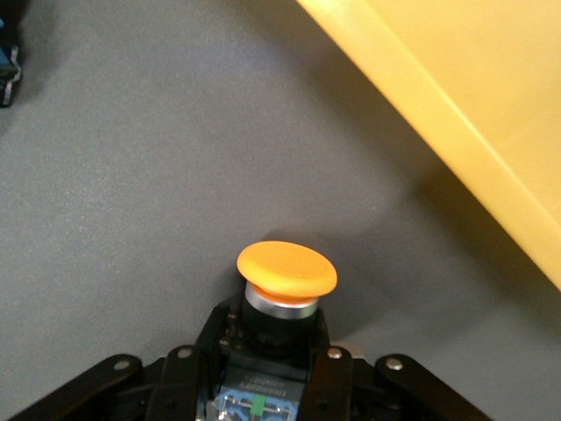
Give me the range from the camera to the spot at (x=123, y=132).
13.7 centimetres

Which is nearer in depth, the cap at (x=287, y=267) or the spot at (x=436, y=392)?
The spot at (x=436, y=392)

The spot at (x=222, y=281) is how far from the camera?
15.2 centimetres

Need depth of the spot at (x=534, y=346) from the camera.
16.4 centimetres

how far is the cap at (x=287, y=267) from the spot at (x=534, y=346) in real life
13.3 centimetres

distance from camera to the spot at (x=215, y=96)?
13.6 centimetres

